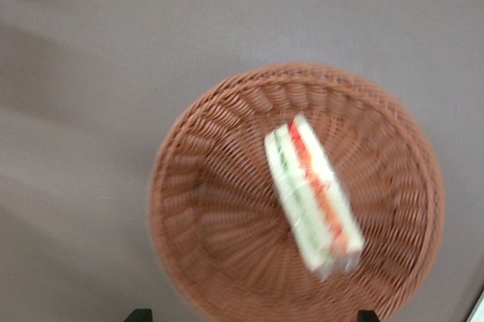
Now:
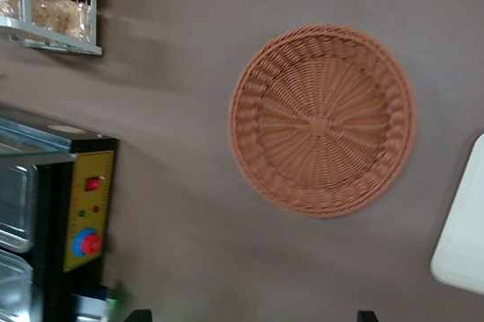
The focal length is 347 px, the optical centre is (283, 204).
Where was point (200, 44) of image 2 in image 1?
[110, 55]
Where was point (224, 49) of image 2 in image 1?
[151, 71]
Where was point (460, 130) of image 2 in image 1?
out of view
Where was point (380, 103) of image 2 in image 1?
[385, 189]
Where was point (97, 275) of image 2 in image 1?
out of view
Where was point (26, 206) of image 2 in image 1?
out of view
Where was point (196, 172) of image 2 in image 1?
[94, 251]
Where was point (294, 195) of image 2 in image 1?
[247, 307]
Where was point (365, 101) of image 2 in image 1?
[364, 184]
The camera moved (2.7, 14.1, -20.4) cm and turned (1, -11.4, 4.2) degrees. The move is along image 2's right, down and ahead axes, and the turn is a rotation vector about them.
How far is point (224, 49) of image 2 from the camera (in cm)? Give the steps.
Match in image 1: (151, 71)
Lens distortion: small
With the camera's turn undone = (151, 71) rotated by (-1, 11.4, -4.2) degrees = (217, 92)
Disparity in y = 92 - 49 = 43 px
Pixels from centre = 92 - 204 = -112 px
Depth = (focal length * move down - pixels from centre * move ahead) / disparity = (347 * 14.1 - (-112) * (-20.4)) / 43 = (4892.7 - 2284.8) / 43 = 2607.9 / 43 = 60.6 cm
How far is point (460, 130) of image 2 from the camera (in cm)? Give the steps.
Match in image 1: out of view, so can't triangulate
Depth by eye ≈ 54.3 cm
